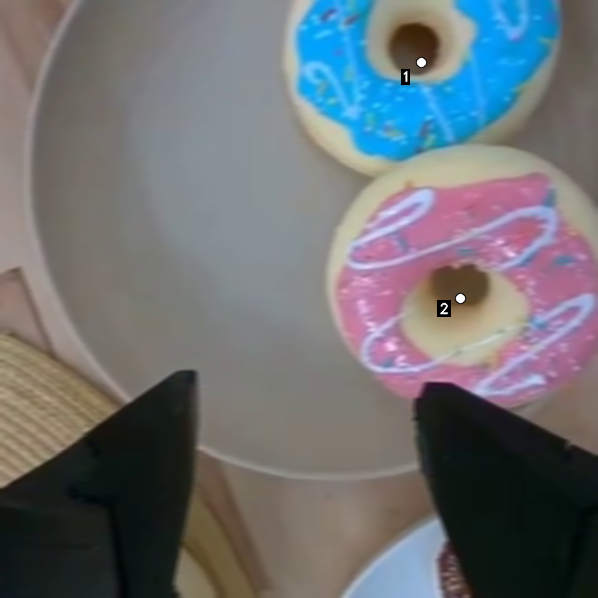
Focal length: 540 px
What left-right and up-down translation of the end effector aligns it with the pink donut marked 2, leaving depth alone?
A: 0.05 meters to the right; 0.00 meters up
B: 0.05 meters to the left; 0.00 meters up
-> A: 0.05 meters to the right; 0.00 meters up
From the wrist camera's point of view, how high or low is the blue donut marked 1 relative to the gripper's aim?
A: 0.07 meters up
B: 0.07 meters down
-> A: 0.07 meters up
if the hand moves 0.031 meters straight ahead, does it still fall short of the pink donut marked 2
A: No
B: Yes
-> B: Yes
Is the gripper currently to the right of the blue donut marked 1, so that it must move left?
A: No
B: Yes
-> A: No
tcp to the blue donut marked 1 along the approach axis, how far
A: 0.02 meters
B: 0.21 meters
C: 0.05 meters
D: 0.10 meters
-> D: 0.10 meters
